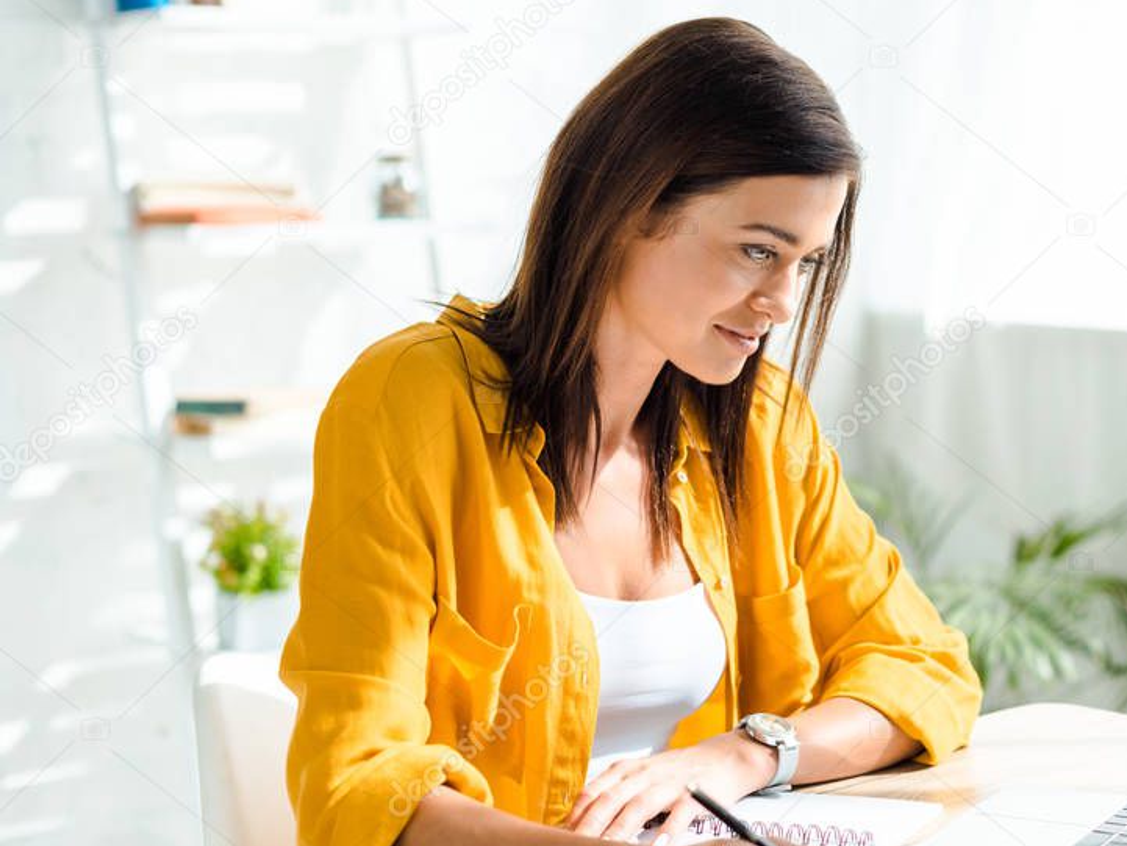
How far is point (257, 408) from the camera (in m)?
2.79
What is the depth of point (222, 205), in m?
2.76
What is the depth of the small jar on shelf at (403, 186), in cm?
301.2
